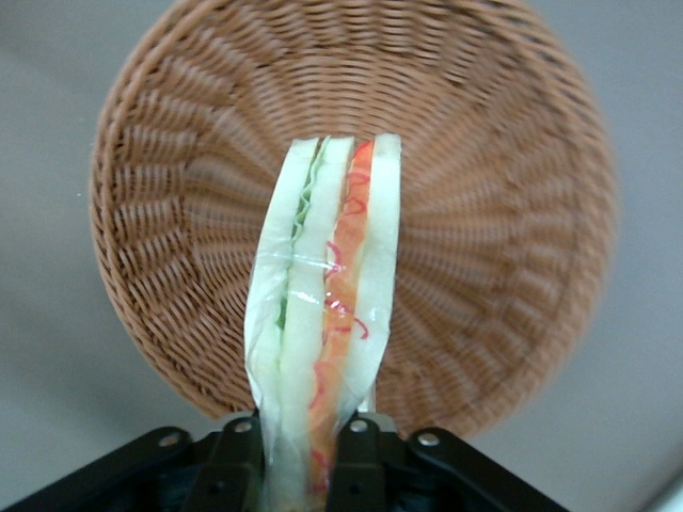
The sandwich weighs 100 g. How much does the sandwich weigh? The sandwich weighs 100 g.
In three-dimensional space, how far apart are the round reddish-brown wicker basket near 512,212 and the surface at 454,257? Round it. 2 inches
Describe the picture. A black gripper holds a clear-wrapped sandwich above a round brown wicker basket on a light grey surface.
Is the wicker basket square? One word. Round
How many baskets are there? One basket
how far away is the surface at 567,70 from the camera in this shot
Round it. 8 inches
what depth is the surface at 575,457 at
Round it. 12 inches
